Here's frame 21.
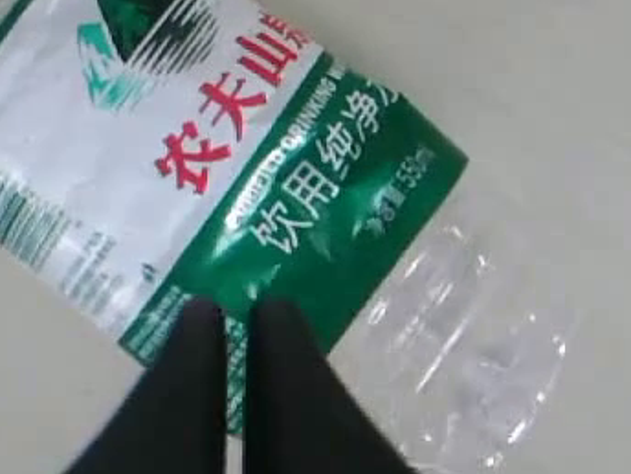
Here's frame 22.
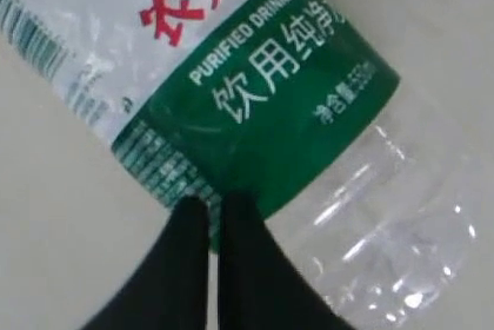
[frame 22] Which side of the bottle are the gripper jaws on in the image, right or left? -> left
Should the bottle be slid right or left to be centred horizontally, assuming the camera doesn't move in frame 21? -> right
